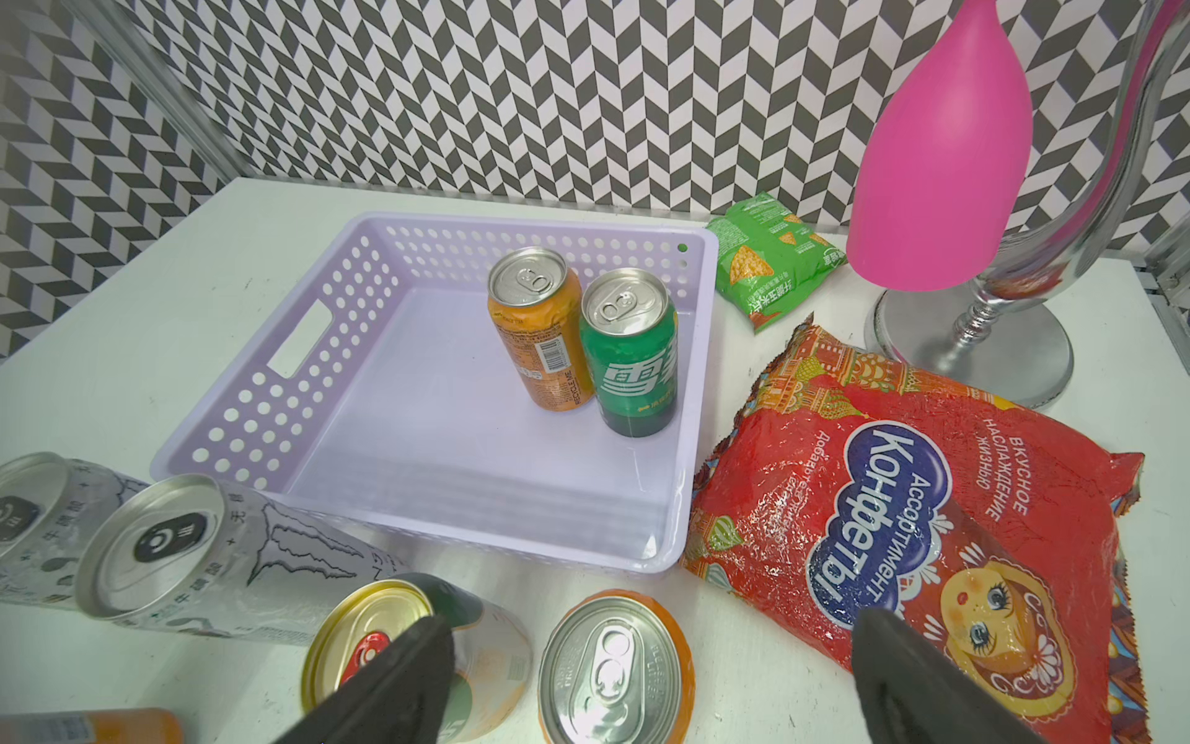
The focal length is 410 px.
**What does the green bag at (775, 259) measure across in metres? Leave out the unit.**
0.117

**Planning a pinch grasp on the green can: how wide is it in metres? Leave out the unit.**
0.062

**Find the distance between the red bag at (894, 491) and the camera. [metres] Leave out the unit.**
0.255

